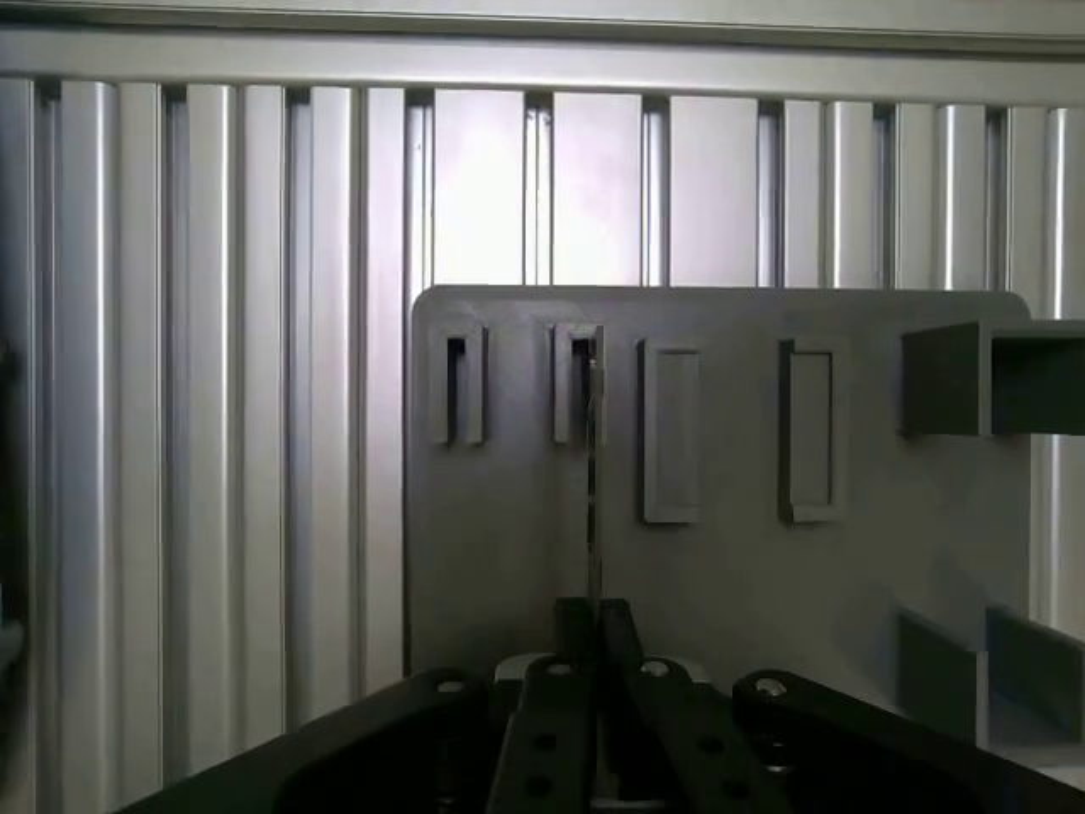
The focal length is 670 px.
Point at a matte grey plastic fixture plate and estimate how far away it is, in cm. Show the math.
Pixel: (773, 518)
Edges: (407, 490), (1027, 500)
Size in pixels = √((1027 − 407)² + (500 − 490)²) = 620 px
Actual size ≈ 20.8 cm
Depth = focal length × actual size / size in pixels = 670 × 20.8 / 620 = 22.5 cm
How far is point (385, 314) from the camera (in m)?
0.221
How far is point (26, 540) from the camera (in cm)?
21.4
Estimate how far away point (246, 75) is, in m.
0.218
